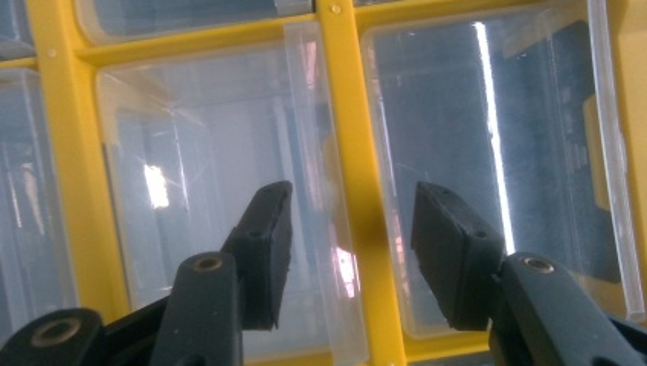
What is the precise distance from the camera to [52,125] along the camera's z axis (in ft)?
0.36

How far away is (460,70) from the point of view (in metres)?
0.12

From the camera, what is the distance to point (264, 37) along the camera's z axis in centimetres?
11.5

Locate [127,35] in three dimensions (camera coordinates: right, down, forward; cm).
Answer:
(-7.0, -5.3, 11.8)

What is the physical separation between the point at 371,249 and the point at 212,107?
78 millimetres

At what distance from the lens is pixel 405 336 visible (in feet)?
0.40

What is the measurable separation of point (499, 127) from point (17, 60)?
0.548 ft

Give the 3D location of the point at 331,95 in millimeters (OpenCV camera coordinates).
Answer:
(3, -29, 110)

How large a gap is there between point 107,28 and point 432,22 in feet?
0.38

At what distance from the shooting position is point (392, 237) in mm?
111

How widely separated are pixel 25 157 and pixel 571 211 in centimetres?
18.9

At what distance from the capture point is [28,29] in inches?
4.34

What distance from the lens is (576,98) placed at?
4.48 inches

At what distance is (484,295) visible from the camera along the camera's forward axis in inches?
2.79

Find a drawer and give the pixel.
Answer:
(222, 174)
